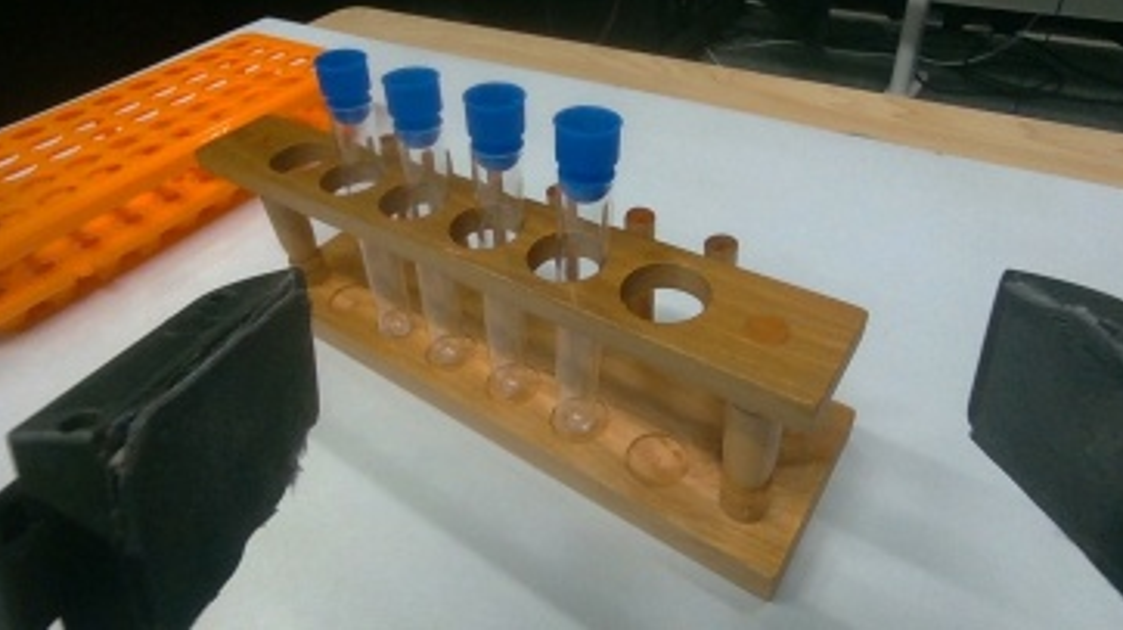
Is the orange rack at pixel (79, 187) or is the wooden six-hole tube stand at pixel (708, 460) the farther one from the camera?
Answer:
orange rack
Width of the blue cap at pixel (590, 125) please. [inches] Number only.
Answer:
0.6
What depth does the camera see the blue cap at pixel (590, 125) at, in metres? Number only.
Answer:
0.162
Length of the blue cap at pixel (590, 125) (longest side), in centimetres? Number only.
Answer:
2.2
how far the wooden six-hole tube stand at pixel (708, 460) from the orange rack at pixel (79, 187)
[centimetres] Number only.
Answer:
31.6
